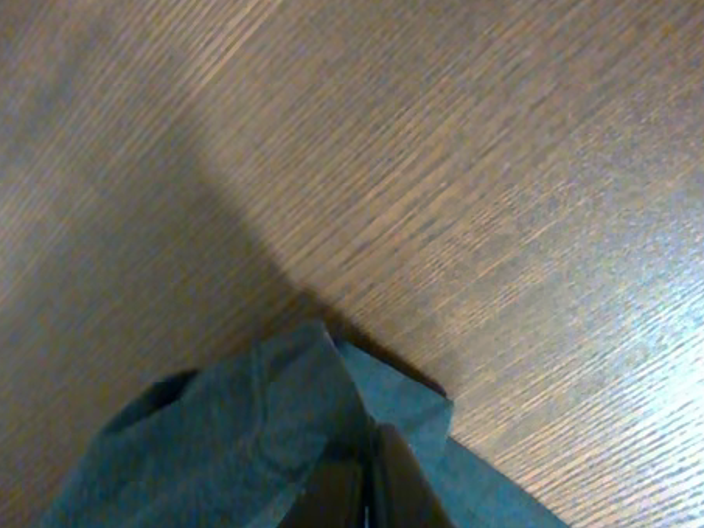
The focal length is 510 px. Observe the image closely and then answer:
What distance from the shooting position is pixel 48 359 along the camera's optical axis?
242 mm

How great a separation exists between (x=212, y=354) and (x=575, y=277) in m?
0.154

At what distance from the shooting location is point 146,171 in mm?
212

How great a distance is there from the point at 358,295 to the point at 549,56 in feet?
0.367

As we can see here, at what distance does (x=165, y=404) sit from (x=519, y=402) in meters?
0.156

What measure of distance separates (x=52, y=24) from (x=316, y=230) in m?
0.138

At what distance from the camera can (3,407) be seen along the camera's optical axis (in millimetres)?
254

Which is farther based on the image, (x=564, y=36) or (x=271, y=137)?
(x=271, y=137)

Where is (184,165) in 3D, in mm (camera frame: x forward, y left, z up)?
(208, 69, 41)

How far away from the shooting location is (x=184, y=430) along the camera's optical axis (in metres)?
0.219

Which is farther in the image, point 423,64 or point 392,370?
point 392,370

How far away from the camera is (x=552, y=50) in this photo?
0.561ft

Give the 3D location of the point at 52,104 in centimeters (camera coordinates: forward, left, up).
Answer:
(21.5, 12.7, 6.7)

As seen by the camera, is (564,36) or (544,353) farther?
(544,353)

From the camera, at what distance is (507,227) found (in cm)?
18.6

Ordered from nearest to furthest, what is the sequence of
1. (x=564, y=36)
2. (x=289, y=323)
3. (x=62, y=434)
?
(x=564, y=36)
(x=289, y=323)
(x=62, y=434)

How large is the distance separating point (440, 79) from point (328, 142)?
4.7 cm

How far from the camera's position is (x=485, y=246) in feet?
0.622

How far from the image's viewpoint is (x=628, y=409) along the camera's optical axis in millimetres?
191

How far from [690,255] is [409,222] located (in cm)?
10.1

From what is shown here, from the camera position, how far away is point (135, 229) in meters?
0.219

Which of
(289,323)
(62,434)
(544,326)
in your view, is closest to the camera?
(544,326)

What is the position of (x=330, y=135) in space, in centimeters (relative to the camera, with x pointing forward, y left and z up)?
(19.3, 0.8, 4.9)
